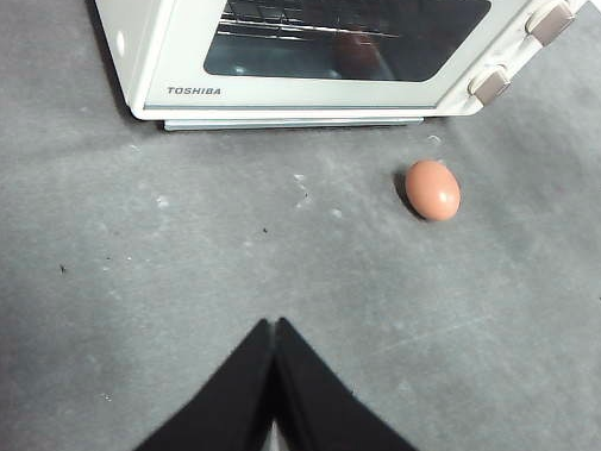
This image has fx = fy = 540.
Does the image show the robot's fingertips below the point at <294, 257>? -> yes
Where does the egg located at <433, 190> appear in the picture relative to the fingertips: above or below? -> above
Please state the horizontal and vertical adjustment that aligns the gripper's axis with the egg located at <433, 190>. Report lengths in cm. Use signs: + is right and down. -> [+13.9, +8.6]
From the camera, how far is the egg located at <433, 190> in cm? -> 47.6
